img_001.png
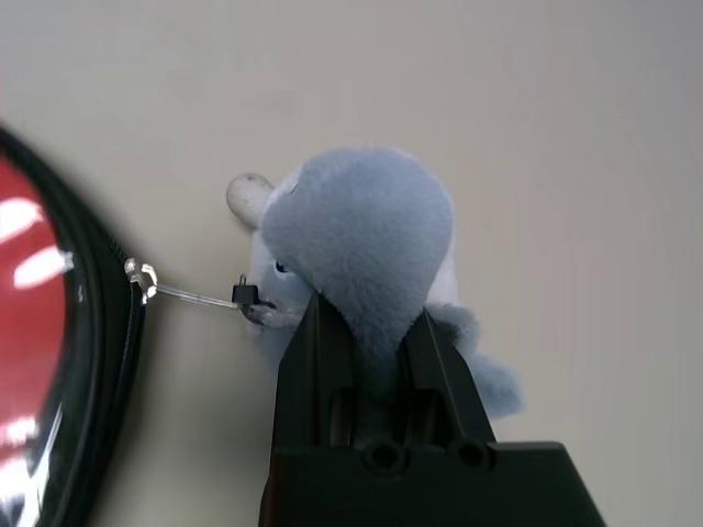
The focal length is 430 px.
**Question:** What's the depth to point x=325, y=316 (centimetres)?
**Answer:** 10.7 centimeters

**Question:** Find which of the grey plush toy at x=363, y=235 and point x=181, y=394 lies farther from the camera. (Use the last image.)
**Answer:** point x=181, y=394

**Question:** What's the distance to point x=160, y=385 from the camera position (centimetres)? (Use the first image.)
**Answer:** 19.6 centimeters

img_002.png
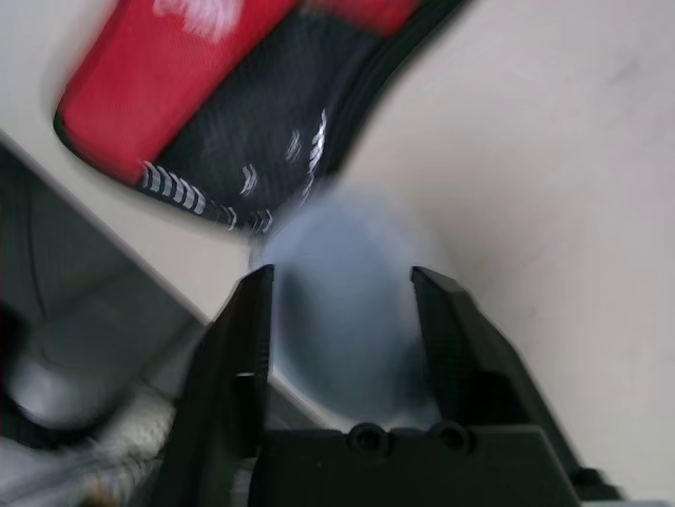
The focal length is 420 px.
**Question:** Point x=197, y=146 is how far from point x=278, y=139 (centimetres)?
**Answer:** 4.6 centimeters

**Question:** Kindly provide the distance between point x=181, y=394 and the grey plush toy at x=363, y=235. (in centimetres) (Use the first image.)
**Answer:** 13.5 centimeters

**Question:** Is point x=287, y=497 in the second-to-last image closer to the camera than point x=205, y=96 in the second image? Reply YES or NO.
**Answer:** YES

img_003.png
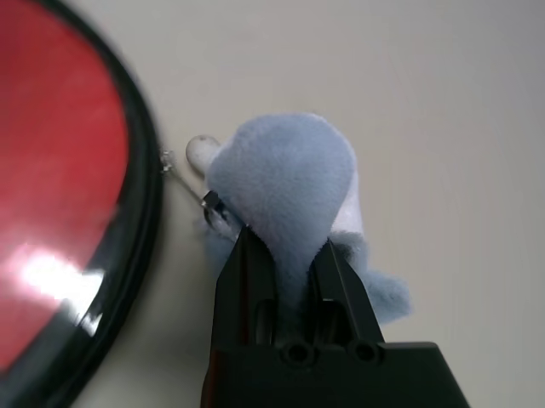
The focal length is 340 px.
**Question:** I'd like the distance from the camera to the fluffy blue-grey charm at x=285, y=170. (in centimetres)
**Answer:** 11.1 centimeters

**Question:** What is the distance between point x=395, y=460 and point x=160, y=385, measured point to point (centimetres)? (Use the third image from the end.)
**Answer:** 16.1 centimeters

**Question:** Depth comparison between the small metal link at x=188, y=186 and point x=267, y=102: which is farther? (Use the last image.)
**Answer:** point x=267, y=102

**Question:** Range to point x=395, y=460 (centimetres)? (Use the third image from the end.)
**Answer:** 6.7 centimeters

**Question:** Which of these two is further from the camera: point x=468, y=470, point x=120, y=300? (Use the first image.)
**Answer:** point x=120, y=300

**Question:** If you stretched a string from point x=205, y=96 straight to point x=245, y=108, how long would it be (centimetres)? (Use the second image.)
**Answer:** 2.2 centimeters

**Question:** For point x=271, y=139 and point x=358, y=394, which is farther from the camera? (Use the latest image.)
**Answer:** point x=271, y=139

